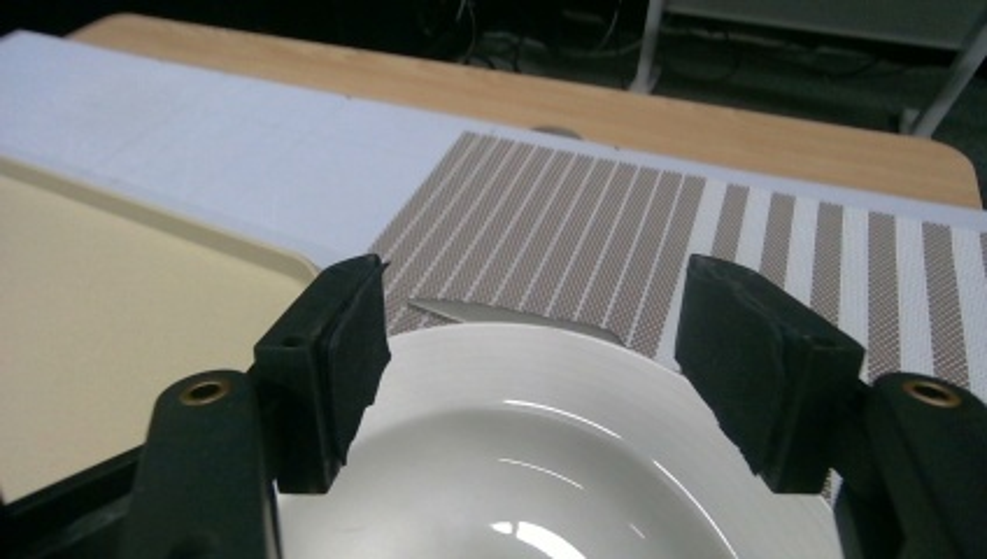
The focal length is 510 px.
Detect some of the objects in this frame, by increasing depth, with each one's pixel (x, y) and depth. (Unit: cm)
- white plate: [478, 439]; 17.4 cm
- silver knife: [457, 310]; 23.4 cm
- beige tray: [108, 301]; 25.2 cm
- striped placemat: [503, 222]; 27.0 cm

